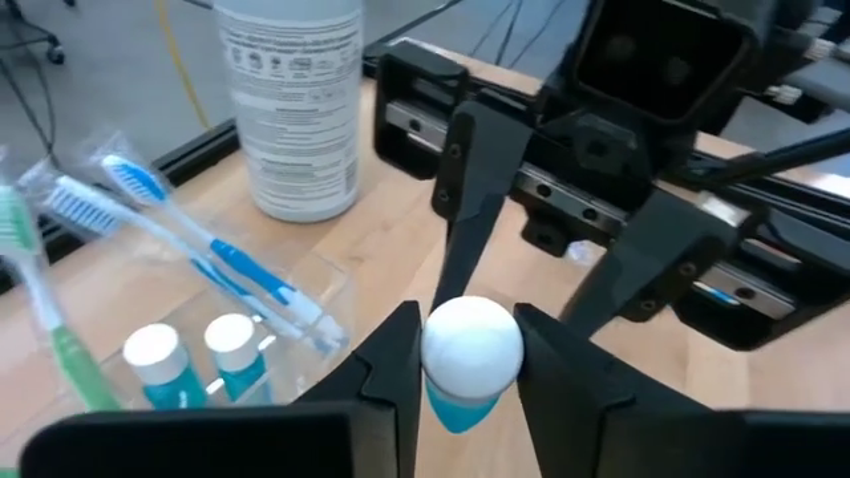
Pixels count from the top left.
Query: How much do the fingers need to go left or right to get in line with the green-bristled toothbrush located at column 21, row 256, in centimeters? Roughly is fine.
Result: left 18
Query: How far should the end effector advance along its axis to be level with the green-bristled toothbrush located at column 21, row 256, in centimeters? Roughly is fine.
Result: 7
